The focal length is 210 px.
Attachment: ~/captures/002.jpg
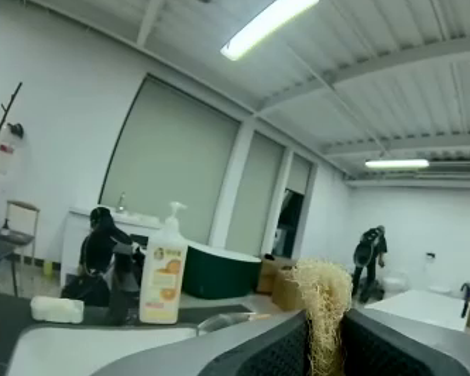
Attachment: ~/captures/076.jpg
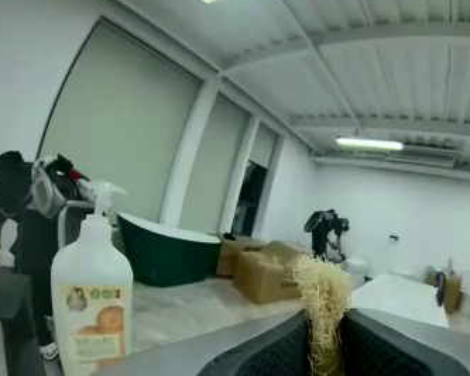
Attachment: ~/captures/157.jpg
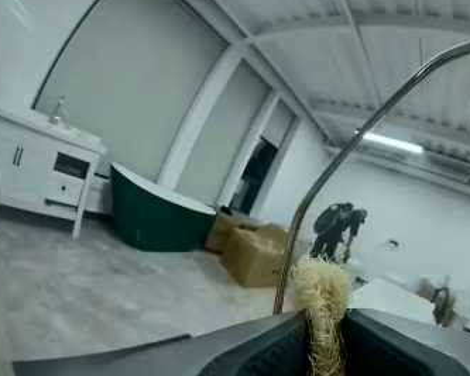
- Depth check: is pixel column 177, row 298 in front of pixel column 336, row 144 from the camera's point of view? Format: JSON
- {"result": true}
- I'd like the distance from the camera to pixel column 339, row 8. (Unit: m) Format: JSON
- {"result_m": 1.63}
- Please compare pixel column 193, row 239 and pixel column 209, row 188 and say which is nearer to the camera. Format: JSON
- {"result": "pixel column 193, row 239"}
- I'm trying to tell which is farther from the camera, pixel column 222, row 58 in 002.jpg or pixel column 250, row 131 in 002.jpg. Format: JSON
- {"result": "pixel column 250, row 131 in 002.jpg"}
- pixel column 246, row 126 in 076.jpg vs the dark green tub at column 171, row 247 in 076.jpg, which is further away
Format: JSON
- {"result": "pixel column 246, row 126 in 076.jpg"}
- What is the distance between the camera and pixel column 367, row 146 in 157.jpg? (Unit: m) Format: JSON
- {"result_m": 3.94}
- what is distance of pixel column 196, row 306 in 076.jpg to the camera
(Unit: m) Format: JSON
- {"result_m": 2.00}
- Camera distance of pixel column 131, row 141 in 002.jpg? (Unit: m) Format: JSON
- {"result_m": 2.93}
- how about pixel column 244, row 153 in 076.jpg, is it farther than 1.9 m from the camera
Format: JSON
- {"result": true}
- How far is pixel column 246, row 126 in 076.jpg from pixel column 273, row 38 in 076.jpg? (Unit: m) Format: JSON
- {"result_m": 1.72}
